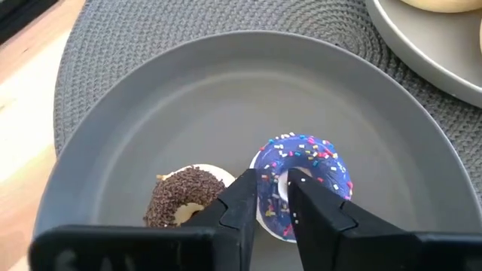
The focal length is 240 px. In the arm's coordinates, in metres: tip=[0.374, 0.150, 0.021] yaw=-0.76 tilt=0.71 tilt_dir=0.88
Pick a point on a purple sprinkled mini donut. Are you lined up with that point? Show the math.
Purple sprinkled mini donut: pixel (316, 162)
Spot straight below the gripper: (265, 180)
Offset right in the picture ≈ 0.023 m
Offset up in the picture ≈ 0.006 m
Picture right, in the arm's axes = (cos(yaw), sin(yaw)) = (cos(-0.76), sin(-0.76)) = (0.725, -0.689)
Picture up, in the arm's axes = (-sin(yaw), cos(yaw)) = (0.689, 0.725)
Move = offset right × picture right + offset up × picture up = 0.023 × (0.725, -0.689) + 0.006 × (0.689, 0.725) = (0.021, -0.011) m
New position = tip + move = (0.374, 0.150) + (0.021, -0.011) = (0.395, 0.139) m
Length of the move = √(0.021² + (-0.011)²) = 0.024 m
Lined up (within 0.02 m)? 0.024 ≥ 0.02, so no
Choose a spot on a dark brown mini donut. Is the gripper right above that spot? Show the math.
Dark brown mini donut: pixel (181, 193)
Spot straight below the gripper: (265, 180)
Offset right in the picture ≈ -0.037 m
Offset up in the picture ≈ -0.006 m
Picture right, in the arm's axes = (cos(yaw), sin(yaw)) = (cos(-0.76), sin(-0.76)) = (0.725, -0.689)
Picture up, in the arm's axes = (-sin(yaw), cos(yaw)) = (0.689, 0.725)
Move = offset right × picture right + offset up × picture up = -0.037 × (0.725, -0.689) + (-0.006) × (0.689, 0.725) = (-0.031, 0.021) m
New position = tip + move = (0.374, 0.150) + (-0.031, 0.021) = (0.343, 0.171) m
Length of the move = √((-0.031)² + 0.021²) = 0.037 m
Lined up (within 0.02 m)? 0.037 ≥ 0.02, so no
